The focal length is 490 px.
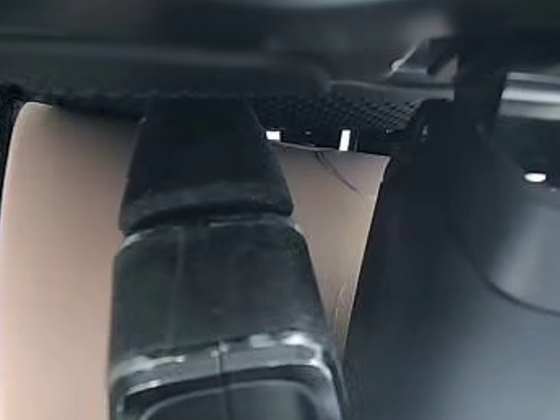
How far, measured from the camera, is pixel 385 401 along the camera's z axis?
0.075 m

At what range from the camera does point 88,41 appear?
0.193 feet

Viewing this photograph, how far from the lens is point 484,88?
0.204ft

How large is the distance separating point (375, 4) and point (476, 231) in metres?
0.029

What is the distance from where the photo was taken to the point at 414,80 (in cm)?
8.2

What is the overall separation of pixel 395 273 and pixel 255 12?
41 millimetres

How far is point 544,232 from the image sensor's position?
5.5 centimetres

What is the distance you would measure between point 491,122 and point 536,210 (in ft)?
0.042

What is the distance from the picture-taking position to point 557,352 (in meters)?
0.061

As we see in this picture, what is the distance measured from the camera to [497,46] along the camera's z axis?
61 mm

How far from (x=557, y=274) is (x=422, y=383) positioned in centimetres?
2.5

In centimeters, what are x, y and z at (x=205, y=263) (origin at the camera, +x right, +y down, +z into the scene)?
(-1.1, 0.8, 7.0)

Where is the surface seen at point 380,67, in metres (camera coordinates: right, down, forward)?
(0.013, -0.019, 0.064)

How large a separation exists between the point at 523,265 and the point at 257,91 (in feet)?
0.134

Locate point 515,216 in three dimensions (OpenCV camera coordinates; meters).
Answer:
(0.027, 0.001, 0.056)

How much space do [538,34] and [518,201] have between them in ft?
0.067

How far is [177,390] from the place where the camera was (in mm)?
60

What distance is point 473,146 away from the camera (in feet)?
0.198
